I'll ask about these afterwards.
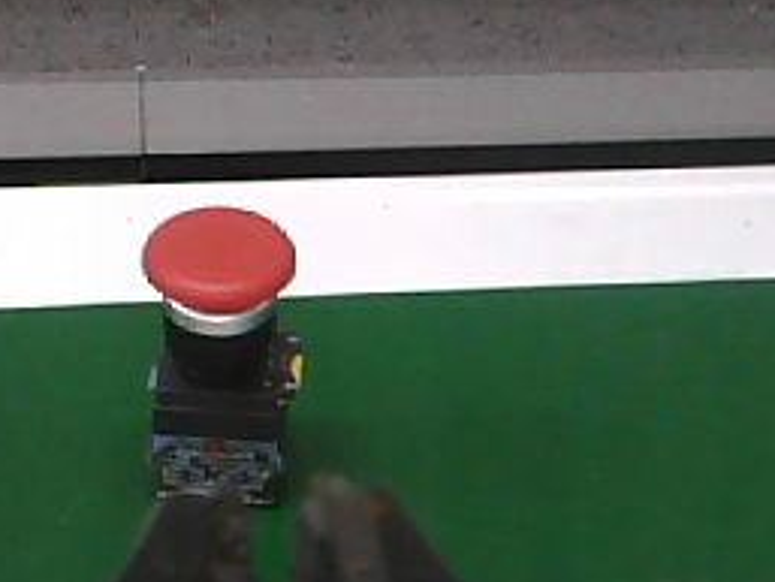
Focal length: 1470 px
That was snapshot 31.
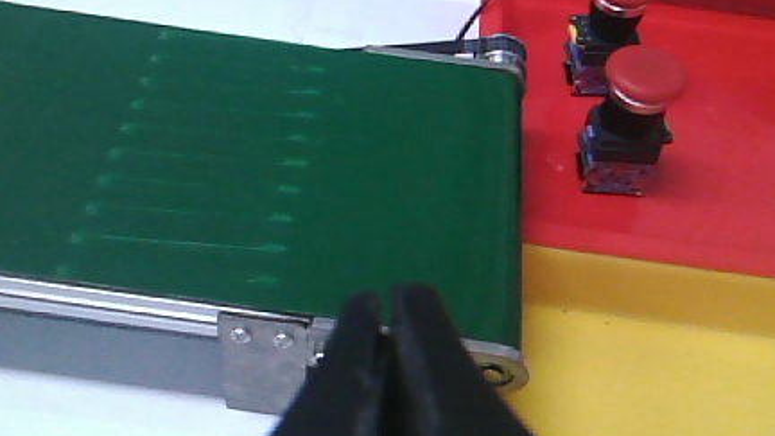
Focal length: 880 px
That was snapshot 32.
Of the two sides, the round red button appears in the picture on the right.
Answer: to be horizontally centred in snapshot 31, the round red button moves right.
